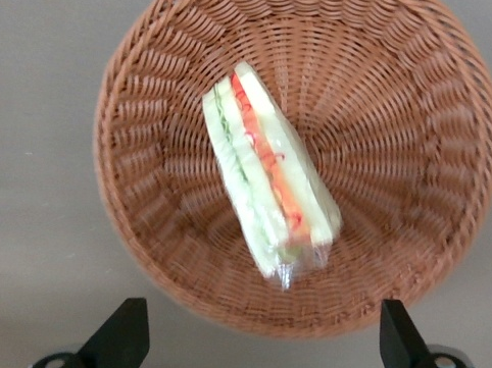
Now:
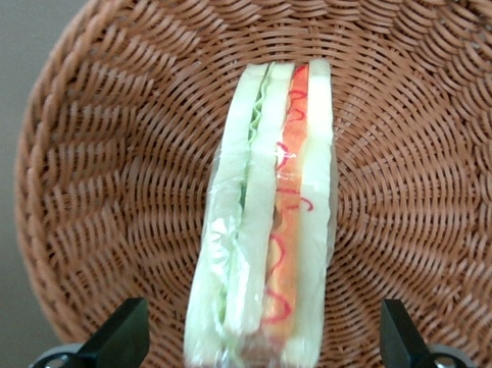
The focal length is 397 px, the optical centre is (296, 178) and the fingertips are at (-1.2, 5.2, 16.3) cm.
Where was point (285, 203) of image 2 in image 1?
[268, 164]
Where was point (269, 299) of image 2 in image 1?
[288, 220]
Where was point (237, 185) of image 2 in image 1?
[237, 171]
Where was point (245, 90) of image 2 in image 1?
[209, 113]
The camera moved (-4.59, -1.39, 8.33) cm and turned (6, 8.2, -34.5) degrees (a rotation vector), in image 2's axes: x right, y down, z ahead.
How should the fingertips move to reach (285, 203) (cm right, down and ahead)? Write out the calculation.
Same point in image 1: (268, 164)
Lens distortion: small
With the camera's turn undone = (268, 164) rotated by (-6, -8.2, 34.5) degrees = (214, 173)
Parallax in x = 214 - 285 = -71 px
Pixels from centre = 214 - 296 = -82 px
Depth = (focal length * move right - pixels from centre * move ahead) / parallax = (397 * (-4.59) - (-82) * 8.33) / (-71) = (-1822.23 - (-683.06)) / (-71) = -1139.17 / (-71) = 16.0 cm
Right of the camera = (x - centre x) * depth / focal length = (285 - 296) * 16.0 / 397 = -0.4 cm
Down from the camera = (y - centre y) * depth / focal length = (203 - 178) * 16.0 / 397 = 1.0 cm
Offset = (right, down, depth) - fingertips = (-0.4, 1.0, 16.0) - (-1.2, 5.2, 16.3) = (0.8, -4.2, -0.3) cm
Between the fingers? no
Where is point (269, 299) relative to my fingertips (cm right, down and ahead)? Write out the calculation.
Same point in image 1: (288, 220)
Lens distortion: small
With the camera's turn undone = (288, 220) rotated by (-6, -8.2, 34.5) degrees = (198, 232)
Parallax in x = 198 - 269 = -71 px
Pixels from centre = 198 - 296 = -98 px
Depth = (focal length * move right - pixels from centre * move ahead) / parallax = (397 * (-4.59) - (-98) * 8.33) / (-71) = (-1822.23 - (-816.34)) / (-71) = -1005.89 / (-71) = 14.2 cm
Right of the camera = (x - centre x) * depth / focal length = (269 - 296) * 14.2 / 397 = -1.0 cm
Down from the camera = (y - centre y) * depth / focal length = (299 - 178) * 14.2 / 397 = 4.3 cm
Offset = (right, down, depth) - fingertips = (-1.0, 4.3, 14.2) - (-1.2, 5.2, 16.3) = (0.2, -0.9, -2.1) cm
Between the fingers? maybe
